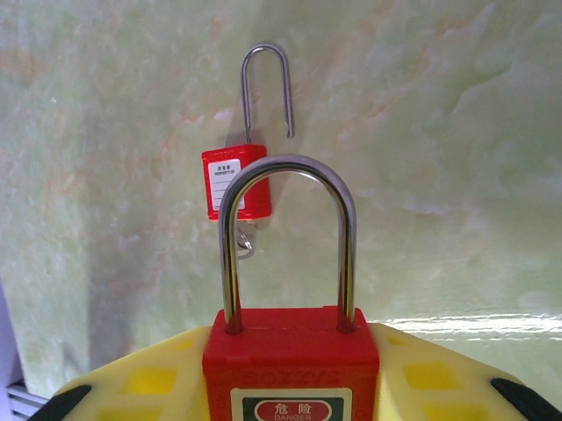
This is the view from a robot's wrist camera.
What's nearer the camera in this picture, pixel [23, 334] or the red padlock located at [291, 373]?
[a] the red padlock located at [291, 373]
[b] pixel [23, 334]
Answer: [a] the red padlock located at [291, 373]
Pixel [165, 404] — depth?
[a] 0.128 m
[b] 0.058 m
[c] 0.086 m
Answer: [b] 0.058 m
What is the range offset of pixel [257, 301] behind pixel [539, 86]?
[a] 0.101 m
[b] 0.178 m
Answer: [a] 0.101 m
Which lies at the greater depth: pixel [307, 173] or pixel [311, 259]?
[a] pixel [311, 259]
[b] pixel [307, 173]
Answer: [a] pixel [311, 259]
Estimate the real-world distance between pixel [43, 253] and the red padlock located at [291, 373].
[a] 0.322 m
[b] 0.476 m
Answer: [b] 0.476 m
the depth at pixel [43, 253]?
[a] 0.432 m
[b] 0.949 m
[c] 0.196 m
Answer: [a] 0.432 m
